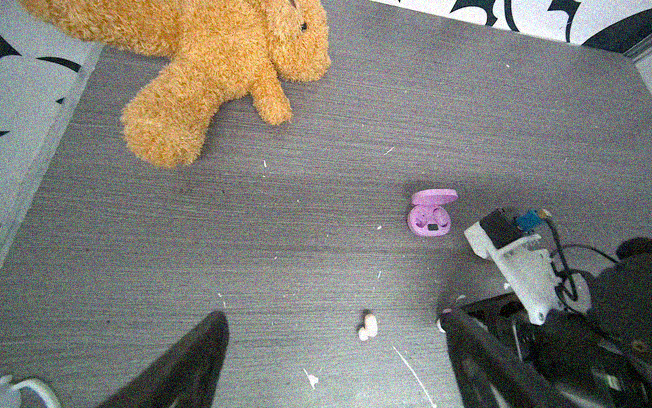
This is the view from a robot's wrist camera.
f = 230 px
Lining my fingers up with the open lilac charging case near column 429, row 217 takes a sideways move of 13.2cm right.
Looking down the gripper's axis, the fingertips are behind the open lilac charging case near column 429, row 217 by 20.4cm.
